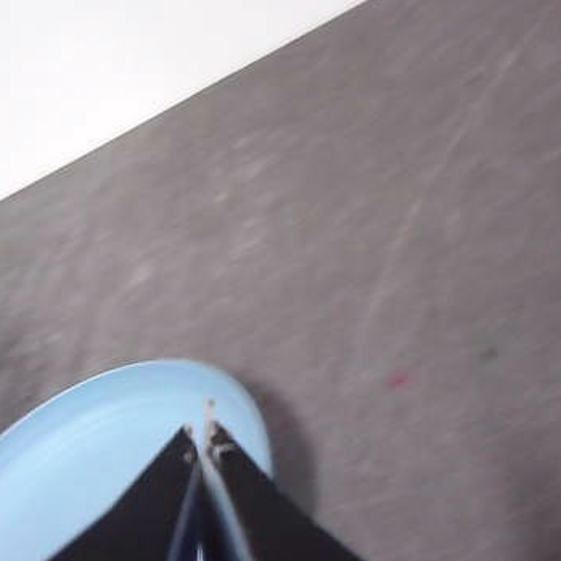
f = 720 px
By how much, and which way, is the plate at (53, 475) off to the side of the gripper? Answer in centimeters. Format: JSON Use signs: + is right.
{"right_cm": -7.5}
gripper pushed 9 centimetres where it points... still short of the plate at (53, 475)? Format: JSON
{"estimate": true}
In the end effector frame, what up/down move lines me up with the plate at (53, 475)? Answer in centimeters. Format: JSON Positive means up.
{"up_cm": -14.1}
